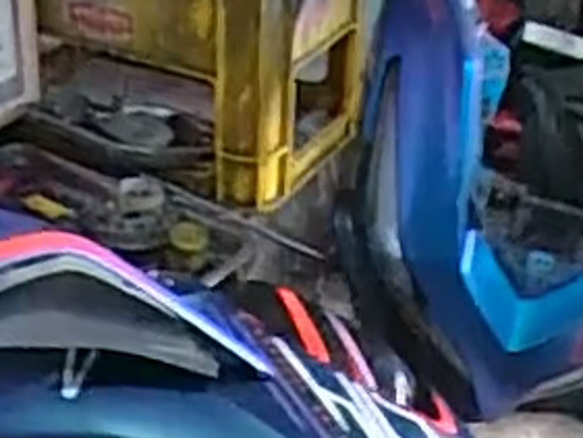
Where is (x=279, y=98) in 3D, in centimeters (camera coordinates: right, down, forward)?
(-1.2, -12.1, 123.3)

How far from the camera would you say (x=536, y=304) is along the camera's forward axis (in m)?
1.15

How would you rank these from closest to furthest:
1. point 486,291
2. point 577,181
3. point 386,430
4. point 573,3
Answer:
1. point 386,430
2. point 486,291
3. point 577,181
4. point 573,3

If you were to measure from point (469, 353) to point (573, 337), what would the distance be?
4.41 inches

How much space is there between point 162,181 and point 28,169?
0.14 metres

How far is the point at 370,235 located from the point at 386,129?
13.0 centimetres

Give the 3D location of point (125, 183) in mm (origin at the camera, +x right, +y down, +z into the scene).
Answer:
(-167, -36, 1249)

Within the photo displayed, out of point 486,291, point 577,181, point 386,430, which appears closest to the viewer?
point 386,430

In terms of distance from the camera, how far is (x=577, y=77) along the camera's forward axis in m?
1.49

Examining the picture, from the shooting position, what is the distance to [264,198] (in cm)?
133.9

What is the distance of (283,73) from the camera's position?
1212 millimetres

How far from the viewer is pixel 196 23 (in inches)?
47.43

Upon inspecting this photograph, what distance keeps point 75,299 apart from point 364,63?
2.317ft

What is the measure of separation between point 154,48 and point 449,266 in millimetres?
368

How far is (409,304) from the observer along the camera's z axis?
49.41 inches

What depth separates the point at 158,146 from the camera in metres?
1.33

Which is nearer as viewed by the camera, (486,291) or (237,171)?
(486,291)

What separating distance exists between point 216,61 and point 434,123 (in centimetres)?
27.7

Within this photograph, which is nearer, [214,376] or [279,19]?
[214,376]

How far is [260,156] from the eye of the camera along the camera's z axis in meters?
1.28

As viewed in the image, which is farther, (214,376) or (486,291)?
(486,291)

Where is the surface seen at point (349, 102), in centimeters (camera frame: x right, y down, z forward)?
(7.2, -14.4, 150.3)

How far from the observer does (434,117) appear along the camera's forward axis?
1365 millimetres
